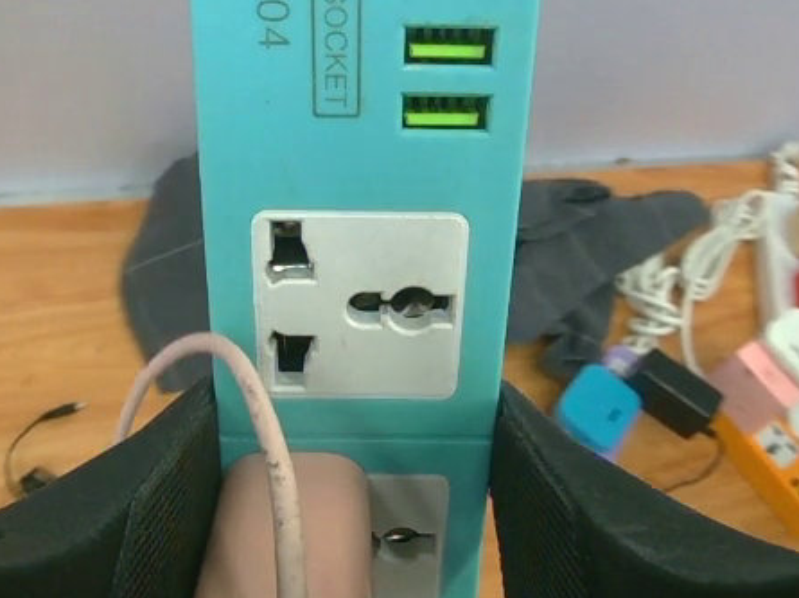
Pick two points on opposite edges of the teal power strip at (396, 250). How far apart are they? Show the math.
Physical size ≈ 4.6 cm
Opposite edges: (207, 250), (512, 250)
Apparent size = 512 − 207 = 305 px
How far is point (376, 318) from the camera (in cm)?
12.5
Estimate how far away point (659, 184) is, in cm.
87.4
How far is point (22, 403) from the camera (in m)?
0.584
